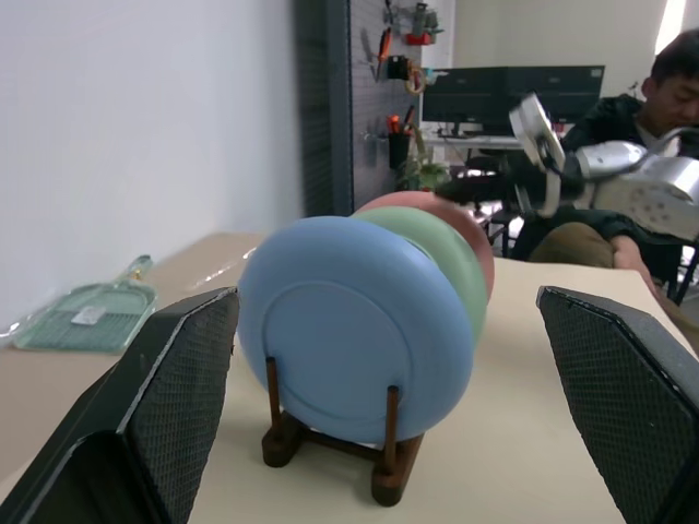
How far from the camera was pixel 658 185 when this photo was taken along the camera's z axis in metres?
0.38

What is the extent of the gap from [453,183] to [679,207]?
7.77 inches

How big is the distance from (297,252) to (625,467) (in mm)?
226

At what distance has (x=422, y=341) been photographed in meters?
0.27

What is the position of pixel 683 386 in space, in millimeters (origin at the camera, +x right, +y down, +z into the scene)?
(48, 18, 60)

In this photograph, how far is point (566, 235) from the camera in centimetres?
88.4

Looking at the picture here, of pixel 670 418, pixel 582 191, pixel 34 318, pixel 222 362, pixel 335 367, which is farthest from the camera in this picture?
pixel 34 318

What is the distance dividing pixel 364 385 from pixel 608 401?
229 mm

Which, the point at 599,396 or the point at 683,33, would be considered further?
the point at 683,33

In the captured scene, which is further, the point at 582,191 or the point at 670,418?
the point at 582,191

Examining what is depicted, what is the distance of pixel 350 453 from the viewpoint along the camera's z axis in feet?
1.14

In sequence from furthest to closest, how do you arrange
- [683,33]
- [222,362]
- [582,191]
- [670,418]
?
[683,33] → [582,191] → [222,362] → [670,418]

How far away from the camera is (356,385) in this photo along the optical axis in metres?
0.29

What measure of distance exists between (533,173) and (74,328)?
0.59 meters

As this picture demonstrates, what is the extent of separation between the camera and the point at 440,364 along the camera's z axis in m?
0.27

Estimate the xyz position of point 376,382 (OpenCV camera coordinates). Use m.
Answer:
(0.017, 0.081, 0.288)

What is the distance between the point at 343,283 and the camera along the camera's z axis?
0.27 m

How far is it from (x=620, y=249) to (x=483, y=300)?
0.67 metres

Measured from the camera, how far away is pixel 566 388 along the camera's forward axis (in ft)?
0.31

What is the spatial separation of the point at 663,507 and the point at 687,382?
0.064 feet

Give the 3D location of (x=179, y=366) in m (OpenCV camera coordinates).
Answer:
(-0.028, 0.017, 0.070)

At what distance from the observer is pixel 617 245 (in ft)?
2.84
